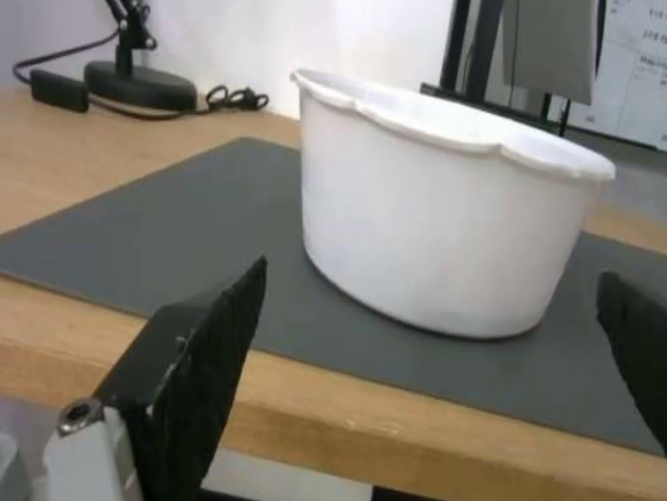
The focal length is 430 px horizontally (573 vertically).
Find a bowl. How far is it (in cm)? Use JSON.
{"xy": [446, 230], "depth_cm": 23.8}
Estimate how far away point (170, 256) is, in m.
0.281
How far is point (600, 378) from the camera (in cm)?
28.3
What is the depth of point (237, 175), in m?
0.443
